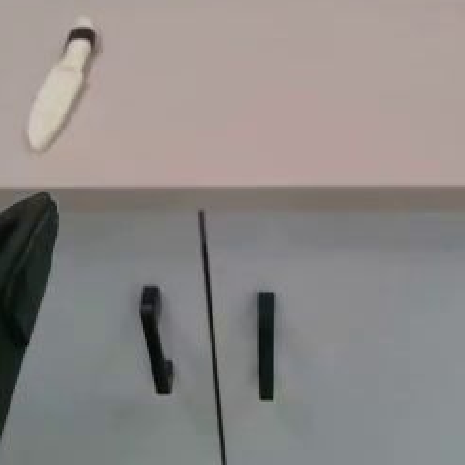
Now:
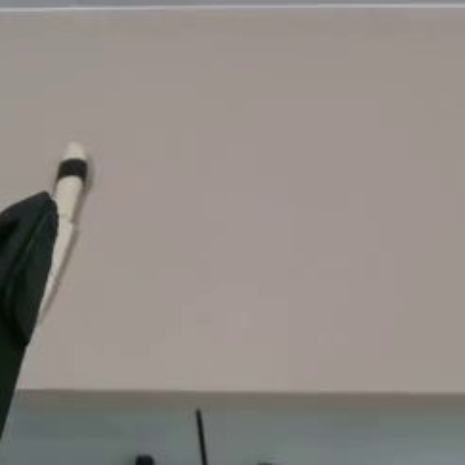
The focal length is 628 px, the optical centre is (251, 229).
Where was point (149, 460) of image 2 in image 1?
[156, 289]
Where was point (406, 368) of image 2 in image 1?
[401, 170]
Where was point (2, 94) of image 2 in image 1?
out of view
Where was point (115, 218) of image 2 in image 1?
[123, 71]
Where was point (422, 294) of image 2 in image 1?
[415, 119]
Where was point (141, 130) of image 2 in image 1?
[147, 12]
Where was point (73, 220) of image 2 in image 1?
[83, 71]
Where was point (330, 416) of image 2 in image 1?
[329, 224]
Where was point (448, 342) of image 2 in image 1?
[441, 151]
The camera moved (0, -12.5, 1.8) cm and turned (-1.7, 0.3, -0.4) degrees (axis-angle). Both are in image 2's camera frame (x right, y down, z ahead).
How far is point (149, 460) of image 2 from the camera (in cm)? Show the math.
Same point in image 1: (156, 289)
Lens distortion: small
With the camera's turn undone = (156, 289) rotated by (1.7, -0.3, 0.4) degrees = (153, 270)
Parallax in y = 270 - 460 = -190 px
Pixels from centre = 270 - 229 = 41 px
Depth = (focal length · move down - pixels from centre · move ahead) / parallax = (628 · (-12.5) - 41 · 1.8) / (-190) = (-7850 - 73.8) / (-190) = -7923.8 / (-190) = 41.7 cm
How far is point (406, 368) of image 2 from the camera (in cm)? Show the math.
Same point in image 1: (401, 170)
Lens distortion: small
With the camera's turn undone = (401, 170) rotated by (1.7, -0.3, 0.4) degrees = (398, 152)
Parallax in y = 152 - 368 = -216 px
Pixels from centre = 152 - 229 = -77 px
Depth = (focal length · move down - pixels from centre · move ahead) / parallax = (628 · (-12.5) - (-77) · 1.8) / (-216) = (-7850 - (-138.6)) / (-216) = -7711.4 / (-216) = 35.7 cm
